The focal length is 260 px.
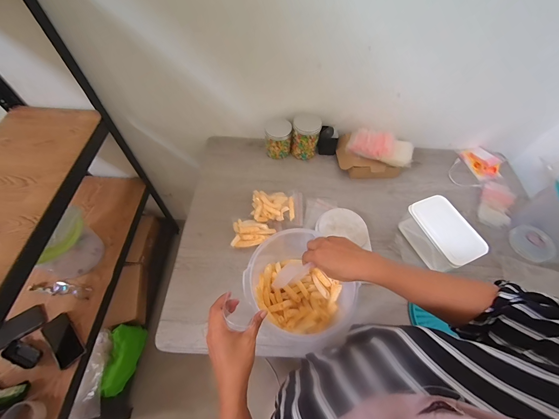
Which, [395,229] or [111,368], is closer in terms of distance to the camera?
[395,229]

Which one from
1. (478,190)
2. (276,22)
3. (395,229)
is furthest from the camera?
(478,190)

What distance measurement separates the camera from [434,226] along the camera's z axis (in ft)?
2.222

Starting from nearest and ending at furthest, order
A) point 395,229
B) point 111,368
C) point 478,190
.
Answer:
1. point 395,229
2. point 478,190
3. point 111,368

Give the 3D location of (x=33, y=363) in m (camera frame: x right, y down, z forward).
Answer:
(-0.748, 0.469, 0.799)

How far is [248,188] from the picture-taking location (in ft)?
2.778

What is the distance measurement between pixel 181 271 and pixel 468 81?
929mm

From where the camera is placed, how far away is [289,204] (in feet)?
2.521

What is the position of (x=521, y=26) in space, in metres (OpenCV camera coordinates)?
(0.470, -0.355, 0.507)

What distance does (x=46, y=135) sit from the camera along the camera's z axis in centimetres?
79.5

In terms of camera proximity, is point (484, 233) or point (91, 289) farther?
point (91, 289)

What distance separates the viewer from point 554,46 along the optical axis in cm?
49.3

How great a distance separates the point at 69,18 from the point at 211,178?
1.674 ft

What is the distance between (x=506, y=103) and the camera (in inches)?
27.13

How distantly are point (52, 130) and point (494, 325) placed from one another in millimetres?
1159

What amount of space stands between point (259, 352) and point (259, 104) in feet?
2.325

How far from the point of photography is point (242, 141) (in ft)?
3.083

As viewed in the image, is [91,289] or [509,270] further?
[91,289]

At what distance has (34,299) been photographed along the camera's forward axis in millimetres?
878

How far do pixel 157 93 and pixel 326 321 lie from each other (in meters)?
0.804

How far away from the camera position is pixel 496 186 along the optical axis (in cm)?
83.2

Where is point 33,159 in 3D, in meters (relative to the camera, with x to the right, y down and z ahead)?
(-0.703, -0.142, 0.750)

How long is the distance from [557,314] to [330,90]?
27.62 inches
